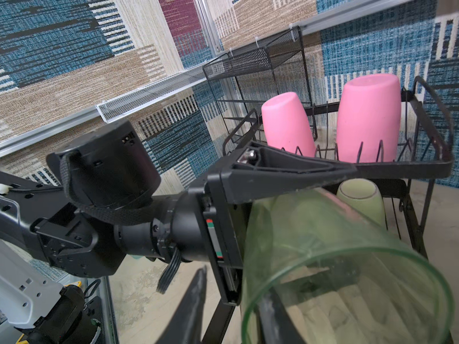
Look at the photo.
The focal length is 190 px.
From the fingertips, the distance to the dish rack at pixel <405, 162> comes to 217 mm.
